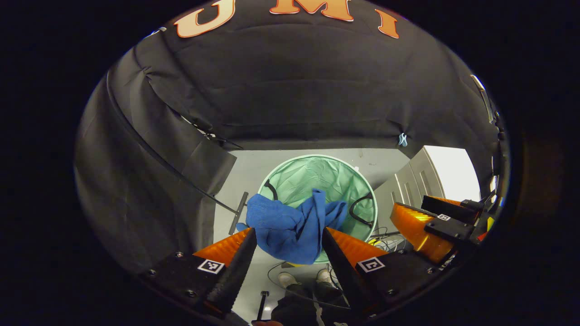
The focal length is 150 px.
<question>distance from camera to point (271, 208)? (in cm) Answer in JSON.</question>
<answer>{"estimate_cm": 27.9}</answer>
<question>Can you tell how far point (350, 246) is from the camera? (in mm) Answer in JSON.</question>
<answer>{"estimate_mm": 101}</answer>
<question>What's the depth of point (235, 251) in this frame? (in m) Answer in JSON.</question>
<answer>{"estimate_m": 0.093}</answer>
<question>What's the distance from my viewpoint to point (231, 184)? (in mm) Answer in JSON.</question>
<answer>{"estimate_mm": 881}</answer>
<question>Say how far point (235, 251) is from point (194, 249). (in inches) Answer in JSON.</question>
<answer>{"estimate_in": 35.3}</answer>
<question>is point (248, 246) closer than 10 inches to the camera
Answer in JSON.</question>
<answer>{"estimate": true}</answer>
